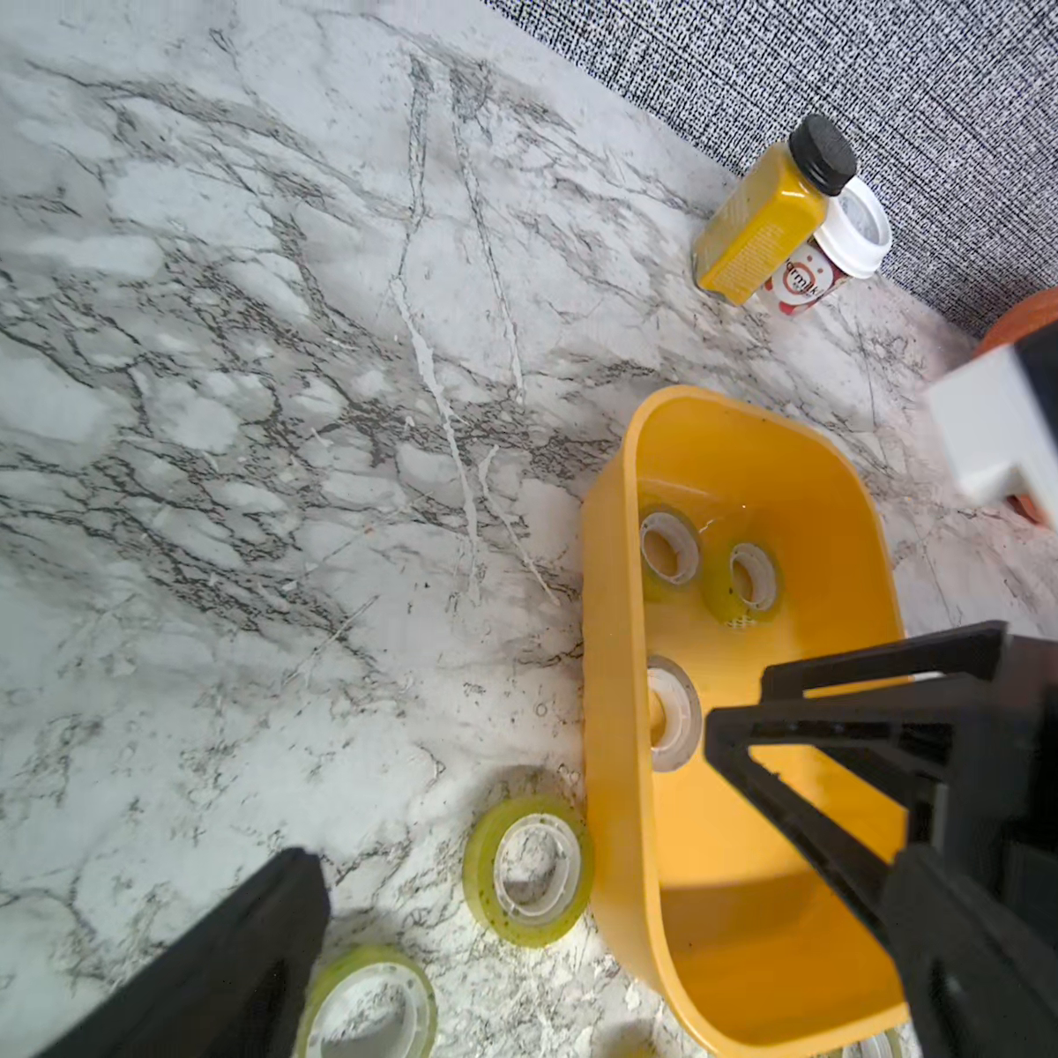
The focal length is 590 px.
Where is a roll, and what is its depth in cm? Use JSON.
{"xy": [526, 920], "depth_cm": 21.1}
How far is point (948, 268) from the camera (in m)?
0.59
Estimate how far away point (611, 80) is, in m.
0.44
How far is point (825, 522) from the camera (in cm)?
32.0
